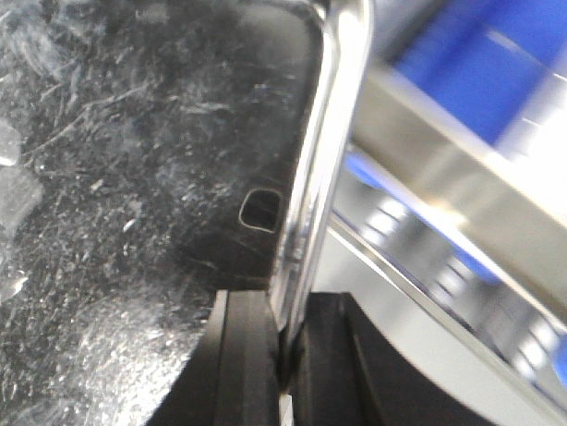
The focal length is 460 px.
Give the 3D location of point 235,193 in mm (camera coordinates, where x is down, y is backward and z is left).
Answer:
(-6, -131, 14)

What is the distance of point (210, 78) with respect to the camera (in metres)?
0.128

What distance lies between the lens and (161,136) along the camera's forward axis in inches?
5.10

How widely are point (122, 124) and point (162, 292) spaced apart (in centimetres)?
5.1

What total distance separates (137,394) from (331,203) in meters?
0.083

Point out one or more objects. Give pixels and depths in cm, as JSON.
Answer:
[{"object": "tray floor", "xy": [126, 178], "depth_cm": 13.3}]

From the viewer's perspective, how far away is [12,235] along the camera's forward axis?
0.151 metres

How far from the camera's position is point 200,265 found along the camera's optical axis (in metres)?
0.135

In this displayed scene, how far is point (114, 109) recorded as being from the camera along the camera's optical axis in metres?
0.131

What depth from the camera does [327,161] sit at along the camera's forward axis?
0.135m

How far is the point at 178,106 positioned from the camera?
12.7cm

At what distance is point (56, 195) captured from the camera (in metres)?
0.145

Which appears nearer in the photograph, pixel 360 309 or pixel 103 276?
pixel 360 309

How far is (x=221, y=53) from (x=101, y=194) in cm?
5.5

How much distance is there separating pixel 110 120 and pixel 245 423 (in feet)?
0.312

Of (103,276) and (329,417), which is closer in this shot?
(329,417)

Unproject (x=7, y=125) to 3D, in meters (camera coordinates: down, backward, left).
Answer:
(-0.029, -0.150, 0.090)

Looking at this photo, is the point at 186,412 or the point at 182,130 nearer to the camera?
the point at 186,412
